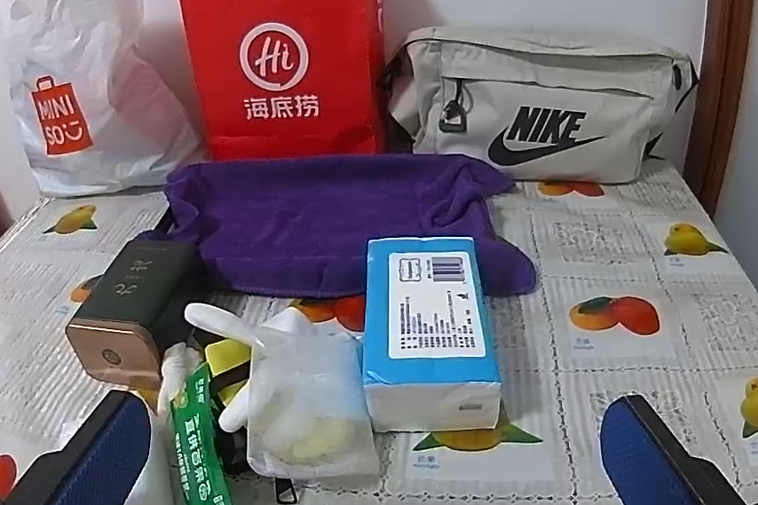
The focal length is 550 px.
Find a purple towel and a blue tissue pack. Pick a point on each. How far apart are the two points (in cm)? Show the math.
Purple towel: at (268, 224), depth ≈ 59.4 cm
Blue tissue pack: at (431, 360), depth ≈ 34.9 cm
Gap across the image ≈ 18.2 cm
Depth gap = 59.4 − 34.9 = 24.5 cm
Total distance = √(gap across the image² + depth gap²) = √(18.2² + 24.5²) = 30.5 cm
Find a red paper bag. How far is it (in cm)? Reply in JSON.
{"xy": [283, 32], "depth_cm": 60.4}
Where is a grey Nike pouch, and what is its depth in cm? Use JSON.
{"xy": [540, 104], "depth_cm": 60.5}
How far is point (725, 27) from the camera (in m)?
0.625
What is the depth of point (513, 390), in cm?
39.4
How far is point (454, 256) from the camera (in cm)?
43.7
